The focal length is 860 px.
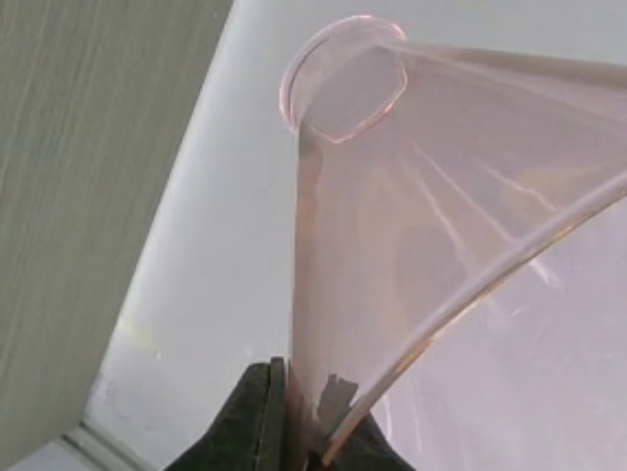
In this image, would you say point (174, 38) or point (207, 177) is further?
point (207, 177)

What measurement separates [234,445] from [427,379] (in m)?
0.10

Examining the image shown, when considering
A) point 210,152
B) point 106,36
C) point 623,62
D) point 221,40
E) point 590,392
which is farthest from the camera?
point 210,152

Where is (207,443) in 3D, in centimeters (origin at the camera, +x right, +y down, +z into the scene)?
(-1.2, 2.4, 10.0)

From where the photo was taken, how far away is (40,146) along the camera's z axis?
1.830ft

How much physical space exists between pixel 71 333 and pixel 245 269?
160mm

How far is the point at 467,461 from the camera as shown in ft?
0.63

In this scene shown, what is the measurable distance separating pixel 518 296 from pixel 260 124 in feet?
1.79

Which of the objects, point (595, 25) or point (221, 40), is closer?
point (595, 25)

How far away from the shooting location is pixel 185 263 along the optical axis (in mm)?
789

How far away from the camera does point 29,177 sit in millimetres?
564

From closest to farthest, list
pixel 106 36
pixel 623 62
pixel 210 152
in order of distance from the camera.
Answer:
pixel 106 36 < pixel 623 62 < pixel 210 152

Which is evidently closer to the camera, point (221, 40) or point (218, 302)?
point (221, 40)

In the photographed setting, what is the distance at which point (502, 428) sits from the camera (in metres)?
0.19

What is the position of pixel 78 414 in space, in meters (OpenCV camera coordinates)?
(-0.233, 0.178, 0.847)

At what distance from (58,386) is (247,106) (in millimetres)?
305

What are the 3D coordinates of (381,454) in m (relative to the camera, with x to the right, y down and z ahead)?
(0.008, 0.025, 0.097)

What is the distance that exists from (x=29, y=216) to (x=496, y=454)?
46.7 centimetres

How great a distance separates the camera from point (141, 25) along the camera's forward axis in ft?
1.90

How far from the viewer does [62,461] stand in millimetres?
843

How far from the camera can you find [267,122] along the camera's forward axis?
71.5 centimetres

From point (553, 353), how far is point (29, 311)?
1.788 ft

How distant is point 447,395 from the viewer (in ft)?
0.64
